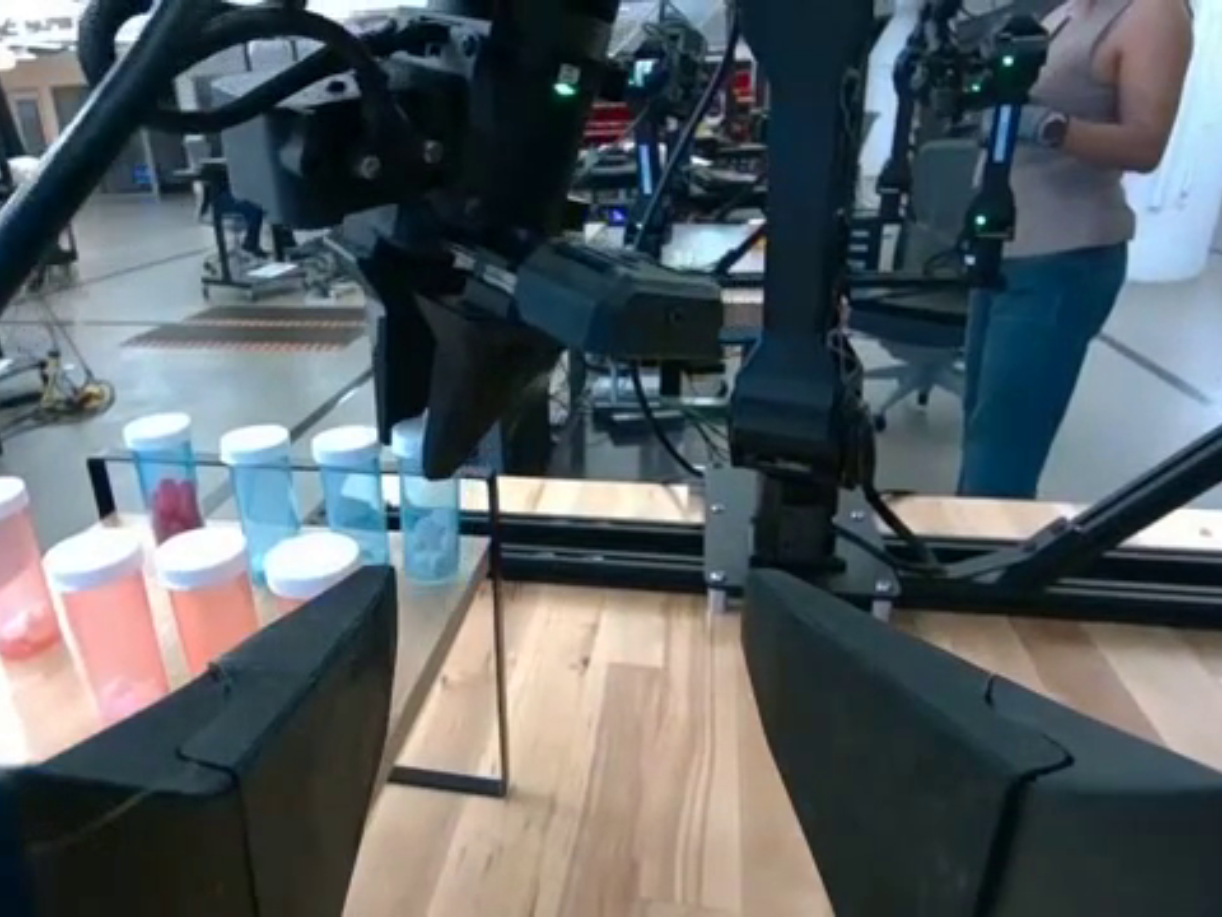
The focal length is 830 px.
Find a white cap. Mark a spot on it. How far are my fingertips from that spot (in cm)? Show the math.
Where the fingertips would meet: pixel (588, 609), depth ≈ 11.0 cm
White cap: pixel (311, 561), depth ≈ 23.3 cm
Ahead = object depth − fingertip depth = 23.3 − 11.0 = 12.3 cm
Right of the fingertips ≈ -6.7 cm
Down from the fingertips ≈ 0.8 cm
Distance = √(ahead² + right² + down²) = √(12.3² + (-6.7)² + 0.8²) = 14.0 cm
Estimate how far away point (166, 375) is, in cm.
403.6
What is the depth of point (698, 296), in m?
0.244
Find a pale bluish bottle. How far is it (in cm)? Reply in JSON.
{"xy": [255, 447], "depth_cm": 31.9}
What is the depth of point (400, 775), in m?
0.437
